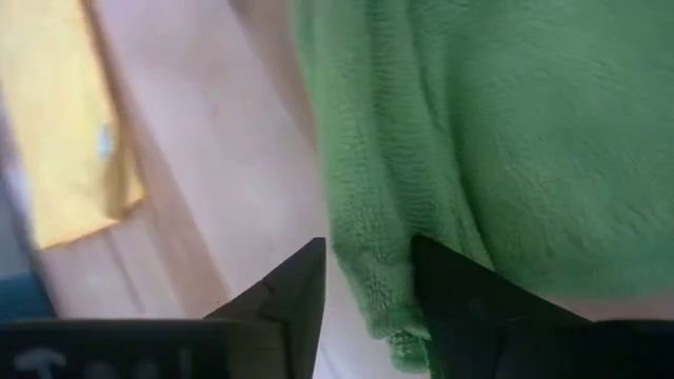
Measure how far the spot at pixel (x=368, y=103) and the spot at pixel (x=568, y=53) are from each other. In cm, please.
5.2 centimeters
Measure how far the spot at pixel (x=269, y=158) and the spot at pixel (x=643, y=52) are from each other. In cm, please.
12.9 centimeters
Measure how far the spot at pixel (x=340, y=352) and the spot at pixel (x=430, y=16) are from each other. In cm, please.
13.3 centimeters
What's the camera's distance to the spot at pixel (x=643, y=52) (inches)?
3.1 inches
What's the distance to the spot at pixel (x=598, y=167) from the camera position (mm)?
85 millimeters
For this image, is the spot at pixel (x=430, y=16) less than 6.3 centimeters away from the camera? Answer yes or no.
no
